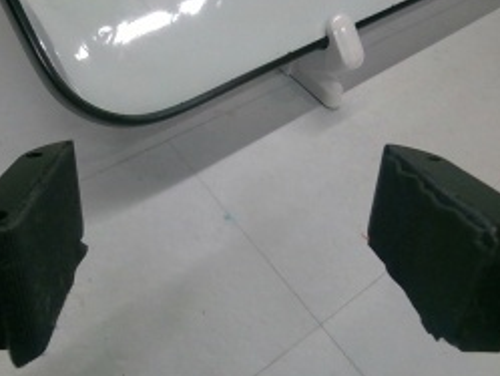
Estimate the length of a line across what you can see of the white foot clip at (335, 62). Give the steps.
Real size ≈ 3.0 cm
Endpoints: (310, 91), (358, 37)
Apparent size = √((358 - 310)² + (91 - 37)²) = 72 px
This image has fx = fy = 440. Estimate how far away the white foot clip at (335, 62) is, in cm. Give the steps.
Depth = focal length × real size / apparent size = 440 × 3.0 / 72 = 18.3 cm
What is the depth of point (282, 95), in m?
0.200
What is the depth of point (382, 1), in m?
0.186
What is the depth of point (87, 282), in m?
0.143
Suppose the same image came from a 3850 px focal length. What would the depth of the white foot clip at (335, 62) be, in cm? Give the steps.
Depth = focal length × real size / apparent size = 3850 × 3.0 / 72 = 160.4 cm
